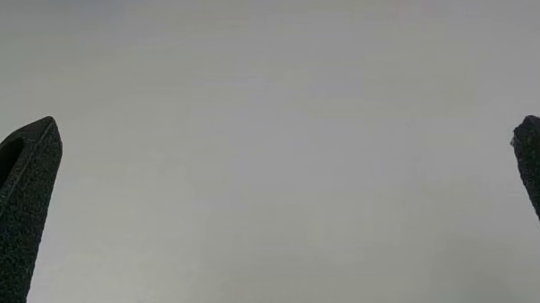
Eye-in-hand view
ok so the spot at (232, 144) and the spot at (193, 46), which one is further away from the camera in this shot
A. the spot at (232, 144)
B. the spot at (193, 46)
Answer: B
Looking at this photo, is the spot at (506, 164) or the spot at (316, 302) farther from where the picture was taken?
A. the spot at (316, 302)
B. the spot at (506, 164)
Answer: B
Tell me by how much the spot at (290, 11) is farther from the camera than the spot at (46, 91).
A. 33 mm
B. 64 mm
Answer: B
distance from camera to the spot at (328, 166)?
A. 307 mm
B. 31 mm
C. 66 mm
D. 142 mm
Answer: A
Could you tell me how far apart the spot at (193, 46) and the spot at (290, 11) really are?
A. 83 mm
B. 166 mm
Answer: A
